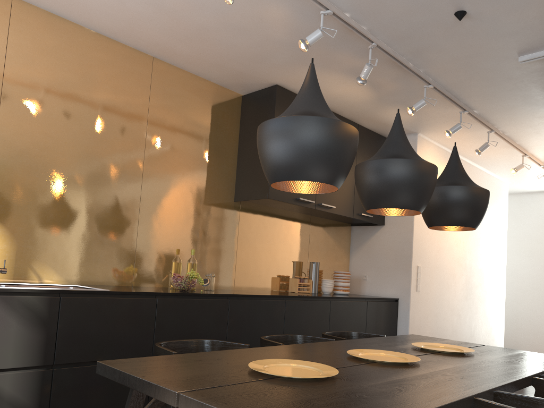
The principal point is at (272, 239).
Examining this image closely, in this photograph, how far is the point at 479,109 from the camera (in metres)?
4.55

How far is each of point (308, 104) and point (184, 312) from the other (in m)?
1.92

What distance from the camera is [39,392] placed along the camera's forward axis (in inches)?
101

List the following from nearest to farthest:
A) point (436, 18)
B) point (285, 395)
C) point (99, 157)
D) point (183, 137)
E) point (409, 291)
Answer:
point (285, 395)
point (436, 18)
point (99, 157)
point (183, 137)
point (409, 291)

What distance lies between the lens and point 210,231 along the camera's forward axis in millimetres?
4315

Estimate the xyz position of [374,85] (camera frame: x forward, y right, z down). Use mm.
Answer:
(4174, 909, -1364)

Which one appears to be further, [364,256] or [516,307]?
[516,307]

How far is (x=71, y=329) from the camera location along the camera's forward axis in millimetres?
2708

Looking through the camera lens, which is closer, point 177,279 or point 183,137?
point 177,279

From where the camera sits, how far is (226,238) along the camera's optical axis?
4.45m

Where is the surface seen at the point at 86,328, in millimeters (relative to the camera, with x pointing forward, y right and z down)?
(2770, -1091, 526)

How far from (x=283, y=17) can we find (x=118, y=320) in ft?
7.43

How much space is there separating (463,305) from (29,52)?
5.65 meters

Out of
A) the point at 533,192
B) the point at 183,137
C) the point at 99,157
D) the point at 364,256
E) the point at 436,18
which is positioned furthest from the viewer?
the point at 533,192

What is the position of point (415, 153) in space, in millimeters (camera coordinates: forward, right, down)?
(2322, 710, -423)

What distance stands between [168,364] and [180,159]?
2575mm

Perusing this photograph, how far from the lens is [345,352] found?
2441 millimetres

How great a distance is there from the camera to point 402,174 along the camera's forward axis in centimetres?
220

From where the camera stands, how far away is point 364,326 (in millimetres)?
4851

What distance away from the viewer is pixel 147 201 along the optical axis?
3851mm

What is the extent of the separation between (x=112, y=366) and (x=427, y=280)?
4536mm

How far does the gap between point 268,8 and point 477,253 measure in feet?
16.2

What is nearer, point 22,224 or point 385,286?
point 22,224
